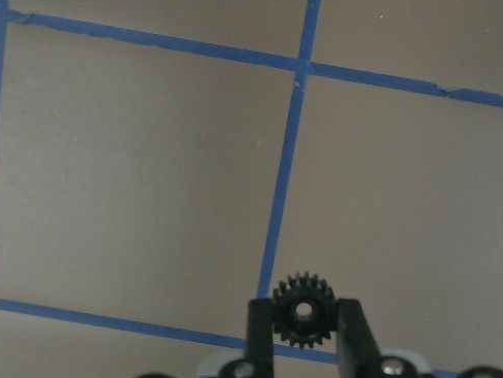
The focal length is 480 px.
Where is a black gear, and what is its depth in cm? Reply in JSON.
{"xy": [303, 301], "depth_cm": 15.4}
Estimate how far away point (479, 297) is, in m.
0.401
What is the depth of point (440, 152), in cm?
38.2
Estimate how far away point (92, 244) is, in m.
0.396
